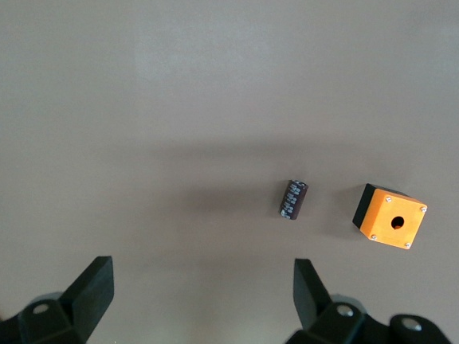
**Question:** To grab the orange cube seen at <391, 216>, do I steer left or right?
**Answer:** right

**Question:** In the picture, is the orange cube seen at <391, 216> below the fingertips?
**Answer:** no

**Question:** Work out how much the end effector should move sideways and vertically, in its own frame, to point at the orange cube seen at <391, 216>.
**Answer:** right 26.9 centimeters / down 7.3 centimeters

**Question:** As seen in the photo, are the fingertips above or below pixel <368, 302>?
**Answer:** above

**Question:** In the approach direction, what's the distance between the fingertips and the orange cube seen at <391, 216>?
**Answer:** about 30.1 centimeters

